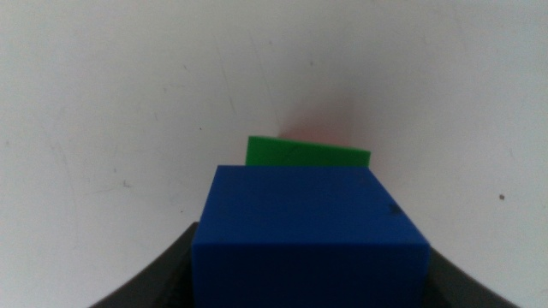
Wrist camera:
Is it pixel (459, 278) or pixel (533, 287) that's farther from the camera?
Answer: Looks like pixel (533, 287).
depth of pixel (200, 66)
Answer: That's 0.258 m.
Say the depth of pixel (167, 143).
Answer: Close to 0.262 m.
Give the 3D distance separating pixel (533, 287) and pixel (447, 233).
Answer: 0.072 m
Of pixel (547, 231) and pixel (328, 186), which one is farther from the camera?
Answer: Looks like pixel (547, 231).
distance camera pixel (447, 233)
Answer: Close to 0.264 m.
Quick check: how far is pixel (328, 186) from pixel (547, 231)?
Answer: I get 0.211 m.
